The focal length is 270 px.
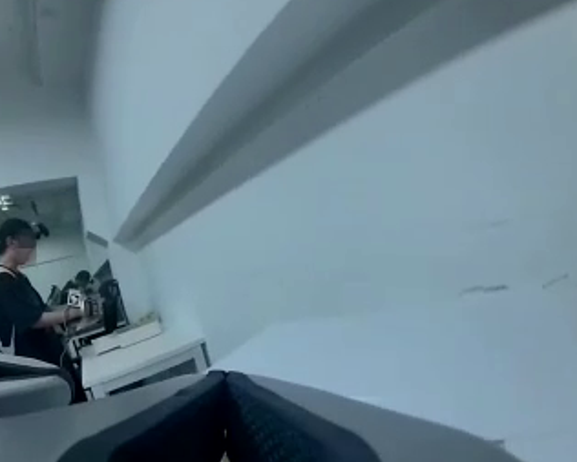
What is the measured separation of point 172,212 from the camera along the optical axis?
1.225m

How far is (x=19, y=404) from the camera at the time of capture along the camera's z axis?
101 mm

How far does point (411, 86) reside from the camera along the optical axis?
419 millimetres

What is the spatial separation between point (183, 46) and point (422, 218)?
64.8cm

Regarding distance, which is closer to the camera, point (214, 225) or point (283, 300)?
point (283, 300)

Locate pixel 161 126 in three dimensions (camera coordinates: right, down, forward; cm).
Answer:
(-37.4, -32.2, 74.6)

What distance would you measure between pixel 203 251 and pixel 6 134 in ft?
6.873

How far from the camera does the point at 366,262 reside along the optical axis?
0.552 m

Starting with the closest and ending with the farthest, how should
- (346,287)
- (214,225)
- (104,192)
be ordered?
(346,287) → (214,225) → (104,192)

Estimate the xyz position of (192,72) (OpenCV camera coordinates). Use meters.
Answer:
(-0.210, -0.376, 0.567)

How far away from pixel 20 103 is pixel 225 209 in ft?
7.590

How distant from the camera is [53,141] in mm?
1679

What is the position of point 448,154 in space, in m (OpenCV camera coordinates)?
(0.249, -0.116, 0.408)

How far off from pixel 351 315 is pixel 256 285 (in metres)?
0.336

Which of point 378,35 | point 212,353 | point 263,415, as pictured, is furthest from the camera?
point 212,353

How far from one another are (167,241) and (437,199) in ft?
4.193

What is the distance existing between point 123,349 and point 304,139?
131.4 cm

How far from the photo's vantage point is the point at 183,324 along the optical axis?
140.3 cm

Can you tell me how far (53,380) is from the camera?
0.404 ft

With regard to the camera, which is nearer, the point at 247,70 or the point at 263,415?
the point at 263,415

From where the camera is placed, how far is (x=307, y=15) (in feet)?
1.290

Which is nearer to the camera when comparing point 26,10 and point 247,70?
point 247,70

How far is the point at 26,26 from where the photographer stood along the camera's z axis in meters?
1.145
